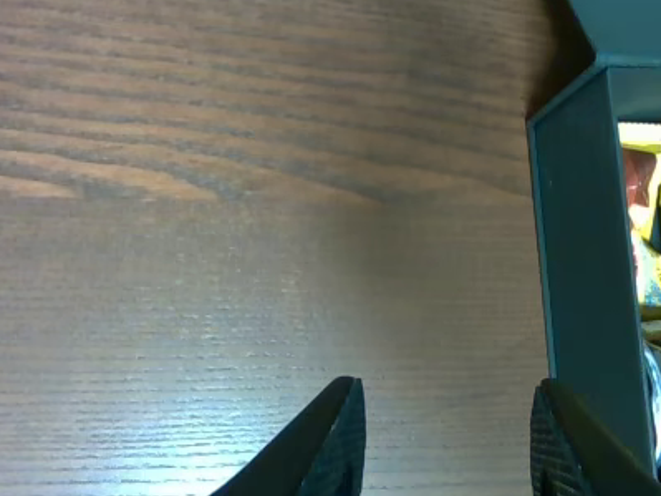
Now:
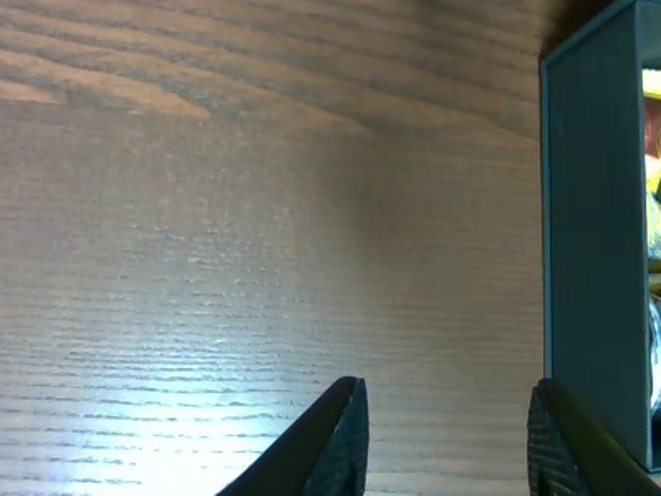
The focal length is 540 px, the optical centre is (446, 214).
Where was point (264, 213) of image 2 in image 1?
[272, 286]
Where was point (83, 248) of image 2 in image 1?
[102, 332]
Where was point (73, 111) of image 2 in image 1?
[90, 203]
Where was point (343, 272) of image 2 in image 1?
[350, 338]
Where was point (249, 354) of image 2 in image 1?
[263, 425]
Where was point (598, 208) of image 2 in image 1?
[591, 262]
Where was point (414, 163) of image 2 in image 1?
[413, 228]
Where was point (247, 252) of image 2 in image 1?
[257, 326]
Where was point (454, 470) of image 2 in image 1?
out of view
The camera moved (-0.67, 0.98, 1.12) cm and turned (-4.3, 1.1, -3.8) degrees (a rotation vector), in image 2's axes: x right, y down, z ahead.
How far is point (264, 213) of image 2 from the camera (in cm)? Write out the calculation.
Same point in image 1: (272, 286)
Lens distortion: small
Corrected for the turn = (272, 286) rotated by (4.3, -1.1, 3.8) degrees = (259, 233)
Shift in y = 233 - 213 = 20 px
Pixels from centre = 233 - 214 = 19 px
Depth = (focal length * move down - pixels from centre * move ahead) / shift = (540 * 0.98 - 19 * 1.12) / 20 = (529.2 - 21.28) / 20 = 507.92 / 20 = 25.4 cm
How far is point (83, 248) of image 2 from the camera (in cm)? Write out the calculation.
Same point in image 1: (102, 332)
Lens distortion: small
Corrected for the turn = (102, 332) rotated by (4.3, -1.1, 3.8) degrees = (86, 268)
Shift in y = 268 - 248 = 20 px
Pixels from centre = 268 - 214 = 54 px
Depth = (focal length * move down - pixels from centre * move ahead) / shift = (540 * 0.98 - 54 * 1.12) / 20 = (529.2 - 60.48) / 20 = 468.72 / 20 = 23.4 cm
